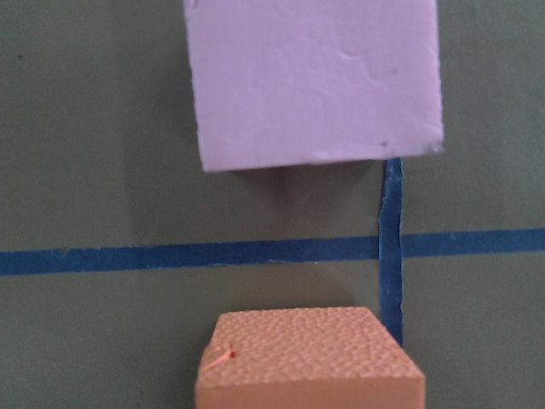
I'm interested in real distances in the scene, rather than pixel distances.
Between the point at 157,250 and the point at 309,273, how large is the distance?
0.207 feet

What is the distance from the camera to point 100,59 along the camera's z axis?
0.155 meters

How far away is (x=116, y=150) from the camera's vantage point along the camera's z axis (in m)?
0.158

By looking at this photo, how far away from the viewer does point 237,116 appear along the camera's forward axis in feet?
0.329

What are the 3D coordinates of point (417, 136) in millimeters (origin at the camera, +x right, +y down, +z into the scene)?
(37, -18, 101)

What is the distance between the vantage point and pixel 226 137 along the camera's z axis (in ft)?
0.331

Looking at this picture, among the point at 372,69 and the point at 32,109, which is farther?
the point at 32,109

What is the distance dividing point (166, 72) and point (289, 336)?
0.359 feet

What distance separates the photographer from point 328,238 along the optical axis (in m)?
0.163

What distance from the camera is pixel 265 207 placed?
162 millimetres

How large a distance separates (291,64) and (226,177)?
7.0cm

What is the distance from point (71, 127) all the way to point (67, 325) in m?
0.081

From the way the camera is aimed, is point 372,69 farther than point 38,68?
No

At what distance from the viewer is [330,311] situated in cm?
14.9

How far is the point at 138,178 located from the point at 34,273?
0.058 m

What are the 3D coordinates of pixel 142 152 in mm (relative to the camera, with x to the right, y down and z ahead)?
(-52, -21, 158)

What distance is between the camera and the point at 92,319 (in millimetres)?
164

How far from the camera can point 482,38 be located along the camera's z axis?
15.8 centimetres

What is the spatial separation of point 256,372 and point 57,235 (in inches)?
4.13

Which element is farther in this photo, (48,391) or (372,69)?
(48,391)

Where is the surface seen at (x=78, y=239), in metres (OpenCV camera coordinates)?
(-0.079, 0.014, 0.161)
